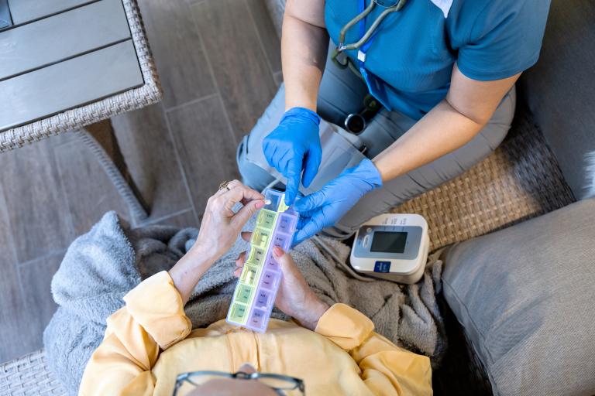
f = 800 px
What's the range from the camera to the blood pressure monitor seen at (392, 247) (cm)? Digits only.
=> 140.0
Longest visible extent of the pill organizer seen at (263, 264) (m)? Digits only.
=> 0.214
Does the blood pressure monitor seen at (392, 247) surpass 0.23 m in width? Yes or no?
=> no
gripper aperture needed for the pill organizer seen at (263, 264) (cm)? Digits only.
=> 5.4
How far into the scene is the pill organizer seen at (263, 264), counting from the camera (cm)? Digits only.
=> 121.5
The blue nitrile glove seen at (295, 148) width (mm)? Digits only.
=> 97
